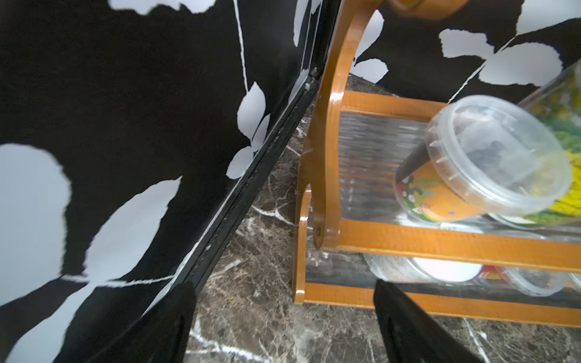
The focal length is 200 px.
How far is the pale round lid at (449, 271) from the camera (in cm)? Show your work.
Physical size ≈ 5.1 cm
Opposite edges: (421, 268), (477, 274)
Size in pixels = √((477 − 421)² + (274 − 268)²) = 56 px
Distance = focal length × physical size ÷ size in pixels = 200 × 5.1 ÷ 56 = 18.2 cm
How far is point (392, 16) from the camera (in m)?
0.370
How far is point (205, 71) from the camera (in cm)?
18.7
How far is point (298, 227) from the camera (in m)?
0.268
